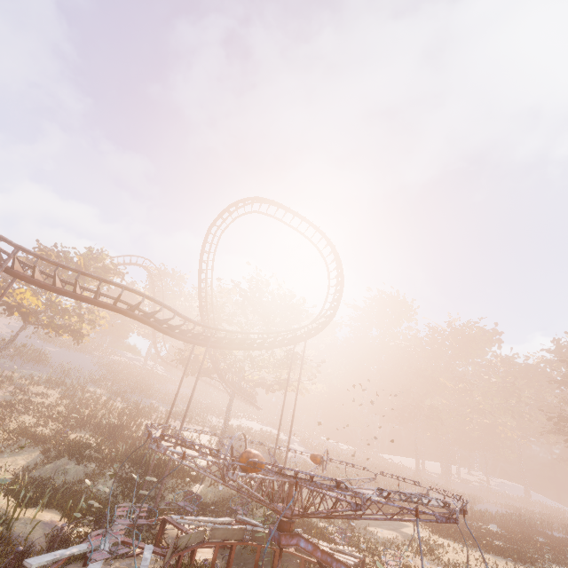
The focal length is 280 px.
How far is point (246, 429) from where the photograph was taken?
44344mm

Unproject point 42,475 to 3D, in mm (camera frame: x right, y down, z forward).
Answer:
(-13485, 10665, 15836)

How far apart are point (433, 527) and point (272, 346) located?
685 inches

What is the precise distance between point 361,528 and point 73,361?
4726 cm

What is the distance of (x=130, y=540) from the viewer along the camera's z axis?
9.09 meters

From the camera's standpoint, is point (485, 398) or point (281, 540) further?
point (485, 398)

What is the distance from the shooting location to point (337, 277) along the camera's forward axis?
2506 centimetres

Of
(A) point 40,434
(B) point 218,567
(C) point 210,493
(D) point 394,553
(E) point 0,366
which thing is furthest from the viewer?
(E) point 0,366

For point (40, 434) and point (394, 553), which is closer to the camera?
point (394, 553)

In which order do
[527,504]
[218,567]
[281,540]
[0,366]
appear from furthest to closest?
[527,504]
[0,366]
[218,567]
[281,540]

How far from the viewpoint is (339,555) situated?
11.7 meters

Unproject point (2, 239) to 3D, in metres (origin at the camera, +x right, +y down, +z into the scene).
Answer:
(-12.43, -1.98, 12.53)

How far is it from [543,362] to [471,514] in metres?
46.5

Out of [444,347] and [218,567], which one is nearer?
[218,567]

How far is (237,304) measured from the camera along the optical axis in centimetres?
3136

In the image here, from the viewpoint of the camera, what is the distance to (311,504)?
29.1ft

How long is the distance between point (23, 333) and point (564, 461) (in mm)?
105400

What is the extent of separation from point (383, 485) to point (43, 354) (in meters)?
52.0

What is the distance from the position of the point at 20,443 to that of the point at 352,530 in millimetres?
21211

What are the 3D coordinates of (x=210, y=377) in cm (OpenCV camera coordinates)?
(-822, 1051, 3189)

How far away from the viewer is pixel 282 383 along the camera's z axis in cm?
3180

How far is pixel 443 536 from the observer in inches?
757

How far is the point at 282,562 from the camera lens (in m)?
11.5
